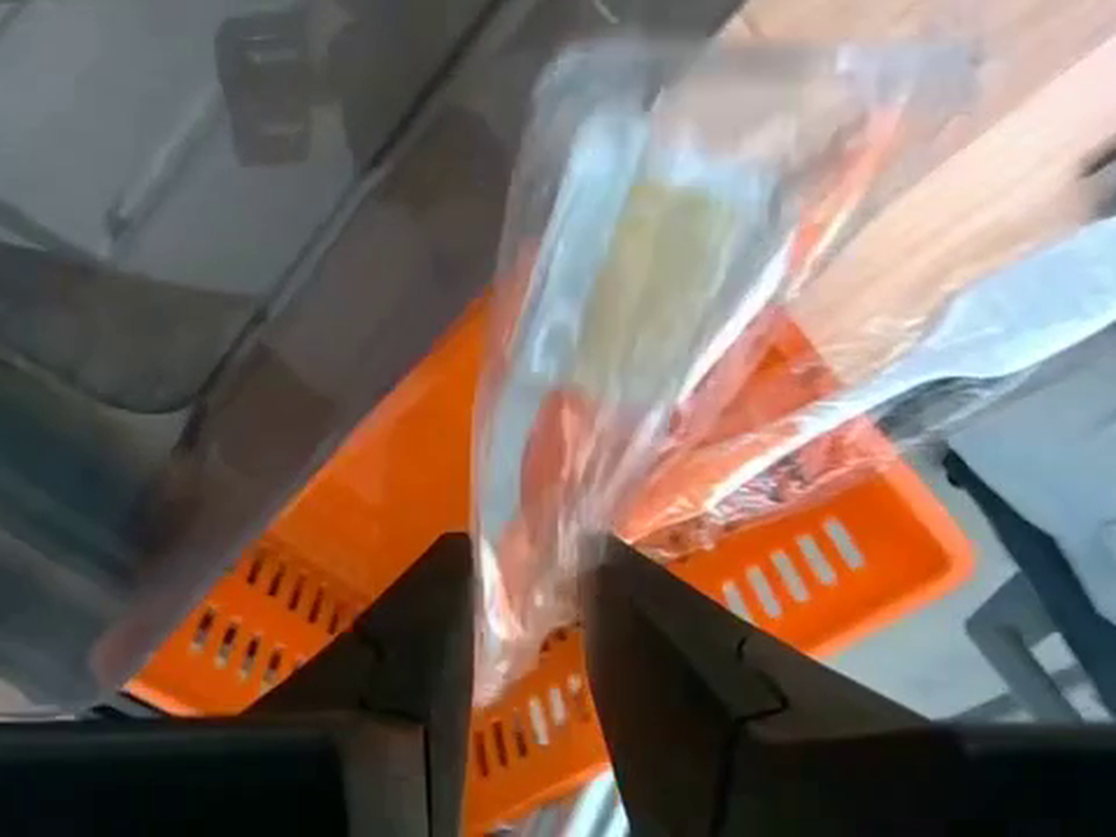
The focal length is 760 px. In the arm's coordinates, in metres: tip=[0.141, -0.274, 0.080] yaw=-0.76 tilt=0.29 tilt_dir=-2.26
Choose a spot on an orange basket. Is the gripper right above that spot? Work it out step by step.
Orange basket: pixel (826, 570)
Where the gripper would land: (486, 279)
Error right in the picture ≈ 0.074 m
Error up in the picture ≈ -0.046 m
Picture right, in the arm's axes = (cos(yaw), sin(yaw)) = (cos(-0.76), sin(-0.76)) = (0.725, -0.689)
Picture up, in the arm's axes = (-sin(yaw), cos(yaw)) = (0.689, 0.725)
Move = error right · picture right + error up · picture up = 0.074 · (0.725, -0.689) + (-0.046) · (0.689, 0.725) = (0.022, -0.084) m
New position = tip + move = (0.141, -0.274) + (0.022, -0.084) = (0.163, -0.358) m
Distance to move = √(0.022² + (-0.084)²) = 0.087 m
Lined up (within 0.02 m)? 0.087 ≥ 0.02, so no
